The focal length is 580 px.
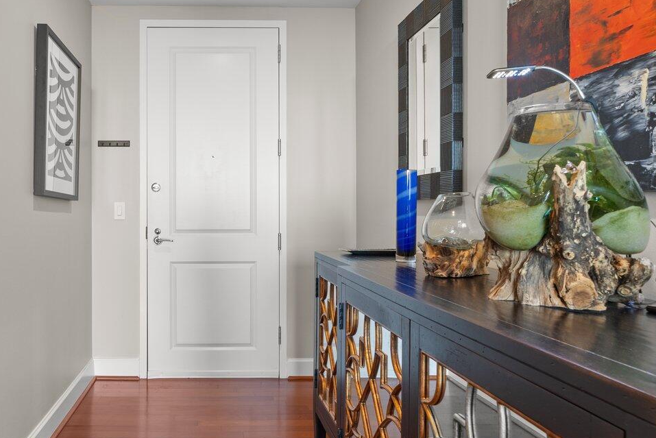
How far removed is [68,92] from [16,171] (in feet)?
2.99

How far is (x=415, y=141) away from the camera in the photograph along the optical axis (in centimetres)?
274

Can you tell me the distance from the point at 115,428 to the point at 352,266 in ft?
5.55

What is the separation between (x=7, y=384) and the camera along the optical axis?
6.59ft

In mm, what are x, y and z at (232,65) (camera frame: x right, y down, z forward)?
(-646, -1006, 3733)

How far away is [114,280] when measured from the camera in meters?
3.61

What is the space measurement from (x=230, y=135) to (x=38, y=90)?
151 centimetres

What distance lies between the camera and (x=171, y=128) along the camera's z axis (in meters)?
3.64

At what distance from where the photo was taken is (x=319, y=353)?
92.0 inches

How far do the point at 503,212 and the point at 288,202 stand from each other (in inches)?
109

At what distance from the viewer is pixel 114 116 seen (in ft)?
11.7

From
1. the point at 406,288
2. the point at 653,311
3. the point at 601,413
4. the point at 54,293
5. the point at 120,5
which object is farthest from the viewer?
the point at 120,5

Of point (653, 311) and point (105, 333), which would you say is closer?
point (653, 311)

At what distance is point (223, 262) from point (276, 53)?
1415mm

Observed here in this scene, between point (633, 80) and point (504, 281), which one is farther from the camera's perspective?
point (633, 80)

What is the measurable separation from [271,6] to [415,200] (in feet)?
7.58

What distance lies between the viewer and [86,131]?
340cm

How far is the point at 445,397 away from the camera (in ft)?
3.51

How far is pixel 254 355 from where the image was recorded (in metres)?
3.80

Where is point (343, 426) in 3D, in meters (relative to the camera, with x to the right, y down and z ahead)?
(0.03, 0.65, 1.89)

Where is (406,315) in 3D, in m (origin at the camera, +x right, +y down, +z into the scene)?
(0.15, 0.20, 1.25)

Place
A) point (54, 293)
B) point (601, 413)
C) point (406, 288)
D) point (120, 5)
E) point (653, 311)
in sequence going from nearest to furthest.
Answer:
point (601, 413), point (653, 311), point (406, 288), point (54, 293), point (120, 5)

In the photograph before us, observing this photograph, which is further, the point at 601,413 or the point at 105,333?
the point at 105,333
